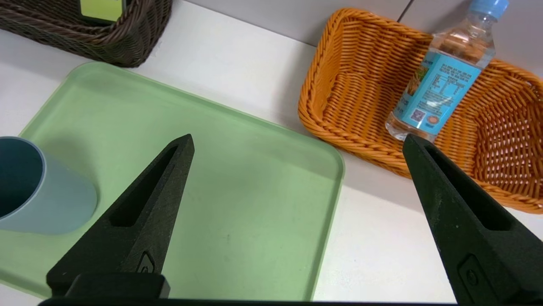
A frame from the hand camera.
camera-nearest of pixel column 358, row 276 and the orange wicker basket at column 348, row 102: Pixel column 358, row 276.
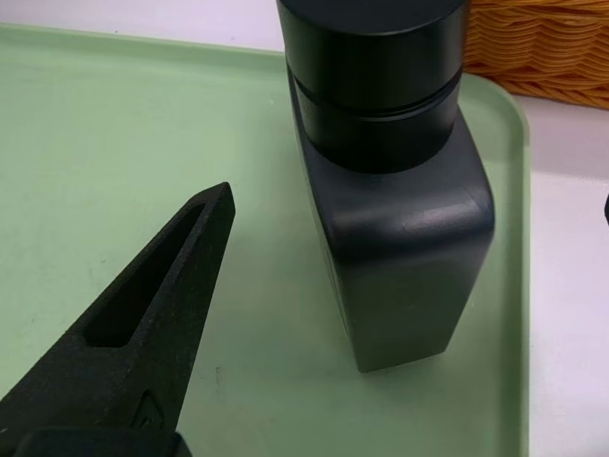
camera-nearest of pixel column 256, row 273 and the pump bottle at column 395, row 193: The pump bottle at column 395, row 193.
